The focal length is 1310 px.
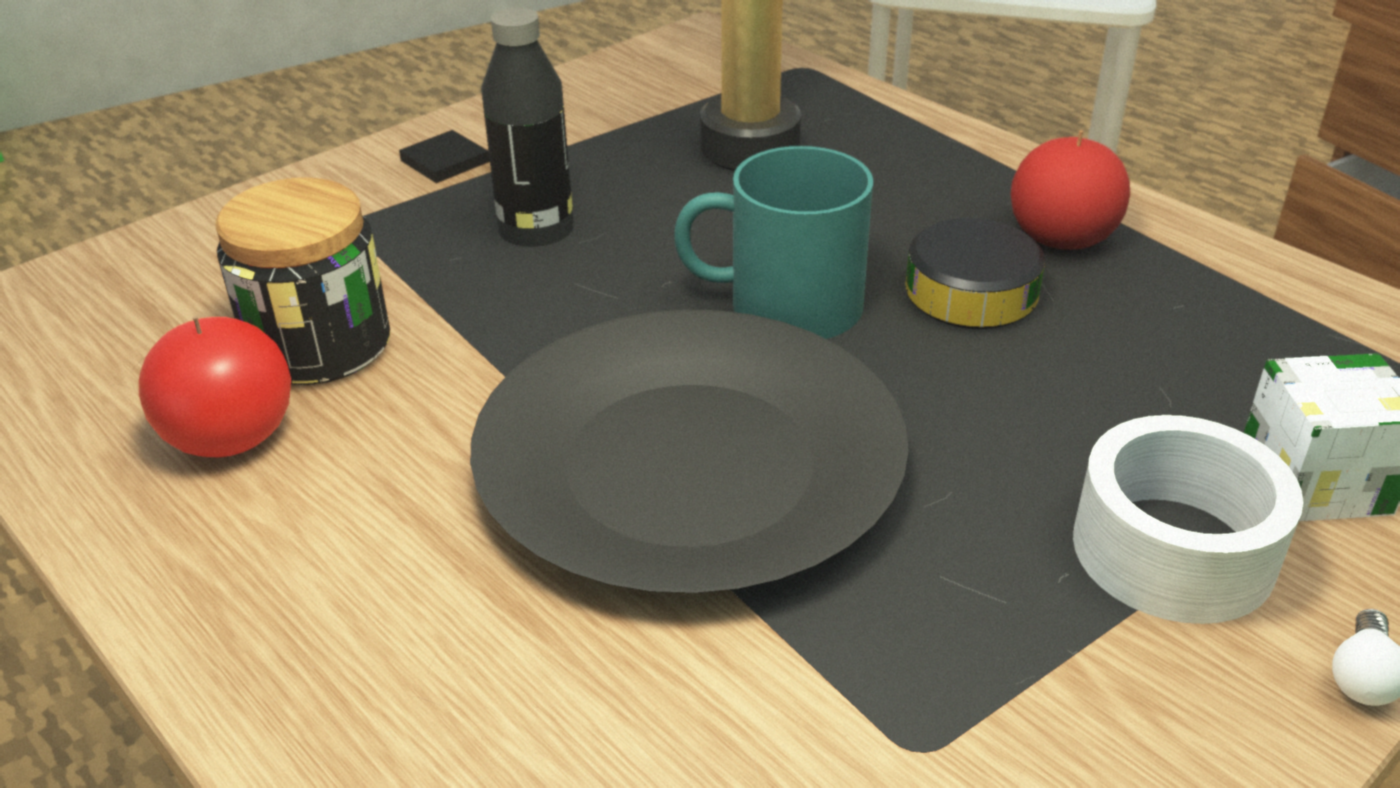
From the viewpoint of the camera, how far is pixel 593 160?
1003 mm

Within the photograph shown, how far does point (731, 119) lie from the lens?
97.7 cm

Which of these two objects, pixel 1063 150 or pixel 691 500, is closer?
pixel 691 500

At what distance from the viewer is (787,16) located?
123.09 inches

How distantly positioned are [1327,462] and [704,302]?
377mm

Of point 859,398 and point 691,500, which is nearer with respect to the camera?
point 691,500

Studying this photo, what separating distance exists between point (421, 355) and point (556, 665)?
267 mm

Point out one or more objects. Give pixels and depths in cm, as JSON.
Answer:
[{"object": "jar", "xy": [305, 275], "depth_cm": 73.5}, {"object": "box", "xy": [1333, 431], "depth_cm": 64.4}]

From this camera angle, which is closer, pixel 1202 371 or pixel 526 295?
pixel 1202 371

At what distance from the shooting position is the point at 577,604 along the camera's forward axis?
2.110 ft

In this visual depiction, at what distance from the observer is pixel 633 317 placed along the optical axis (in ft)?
2.609

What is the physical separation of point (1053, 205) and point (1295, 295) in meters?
0.166

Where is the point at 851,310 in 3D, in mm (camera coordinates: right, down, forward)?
(94, -52, 815)

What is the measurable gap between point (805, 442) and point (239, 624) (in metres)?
0.309

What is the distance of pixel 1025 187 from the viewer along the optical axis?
865 millimetres

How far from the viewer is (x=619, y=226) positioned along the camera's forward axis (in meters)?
0.925

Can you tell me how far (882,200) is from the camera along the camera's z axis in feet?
3.115

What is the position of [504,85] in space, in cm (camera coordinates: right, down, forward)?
(-12.5, -19.7, 83.8)
